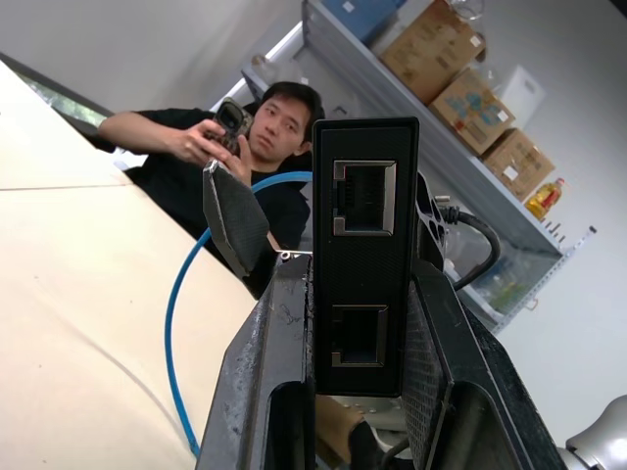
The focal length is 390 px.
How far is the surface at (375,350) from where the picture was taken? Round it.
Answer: 0.08 metres
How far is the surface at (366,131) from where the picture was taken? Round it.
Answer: 0.08 metres
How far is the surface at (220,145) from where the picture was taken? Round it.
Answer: 0.85 metres
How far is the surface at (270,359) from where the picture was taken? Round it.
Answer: 0.06 metres
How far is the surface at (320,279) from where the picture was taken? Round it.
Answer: 0.08 metres
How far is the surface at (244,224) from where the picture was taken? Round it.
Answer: 0.14 metres
